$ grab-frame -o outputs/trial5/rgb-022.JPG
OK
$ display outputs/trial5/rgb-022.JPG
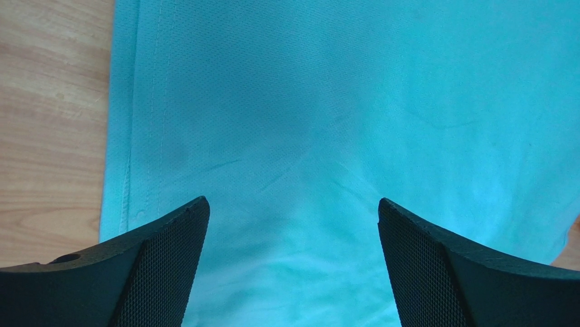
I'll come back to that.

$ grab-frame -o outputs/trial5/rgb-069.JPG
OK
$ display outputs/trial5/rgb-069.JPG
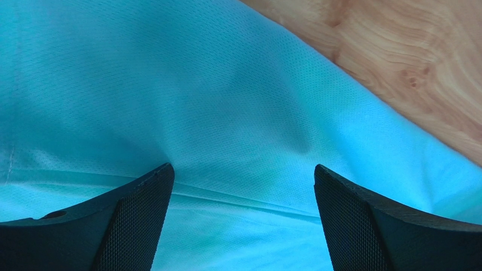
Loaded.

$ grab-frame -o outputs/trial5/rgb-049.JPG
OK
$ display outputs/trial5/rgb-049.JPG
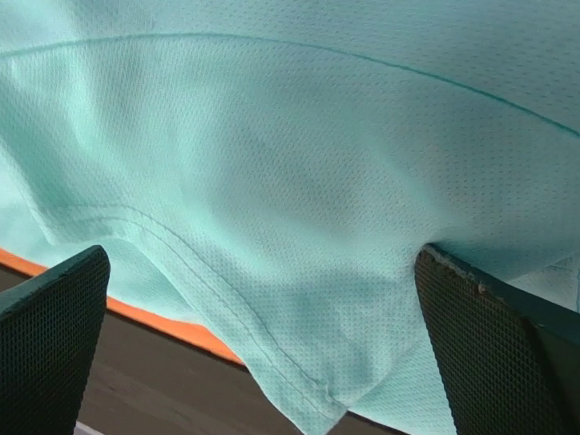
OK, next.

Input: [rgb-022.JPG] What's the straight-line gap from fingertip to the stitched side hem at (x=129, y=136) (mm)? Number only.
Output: 92
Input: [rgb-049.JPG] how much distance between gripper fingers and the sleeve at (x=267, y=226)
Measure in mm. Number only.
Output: 12
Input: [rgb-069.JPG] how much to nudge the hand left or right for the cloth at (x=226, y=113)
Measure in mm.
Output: 10 left
